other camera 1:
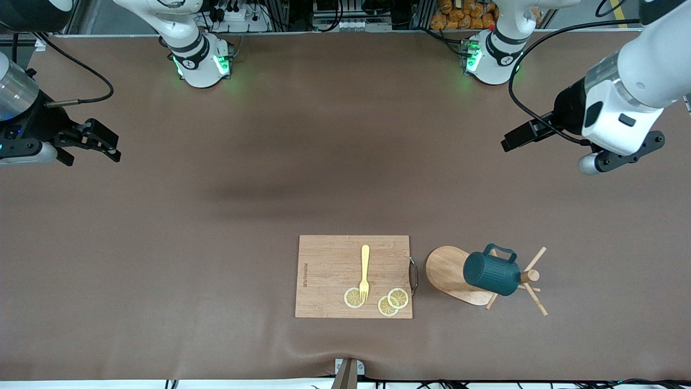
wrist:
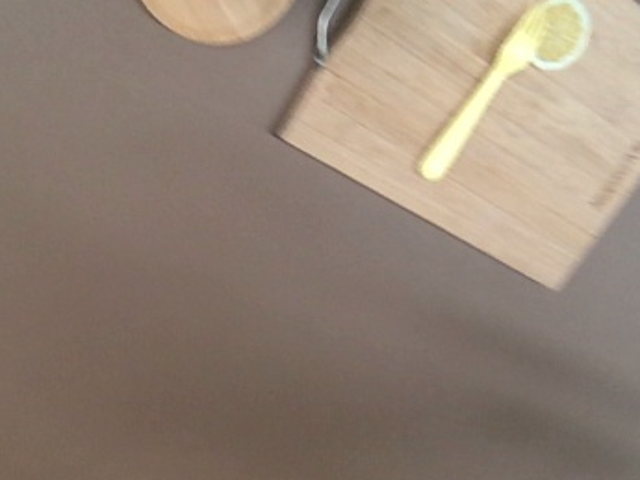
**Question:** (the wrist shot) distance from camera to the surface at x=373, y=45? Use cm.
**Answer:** 60.6

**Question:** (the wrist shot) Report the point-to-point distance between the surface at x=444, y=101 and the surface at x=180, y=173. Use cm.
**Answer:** 23.1

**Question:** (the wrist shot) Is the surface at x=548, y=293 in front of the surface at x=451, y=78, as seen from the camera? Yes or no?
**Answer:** No

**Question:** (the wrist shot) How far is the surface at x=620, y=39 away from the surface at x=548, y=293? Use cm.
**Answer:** 24.3

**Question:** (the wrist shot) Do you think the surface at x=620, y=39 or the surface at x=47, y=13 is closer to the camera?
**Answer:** surface at x=47, y=13

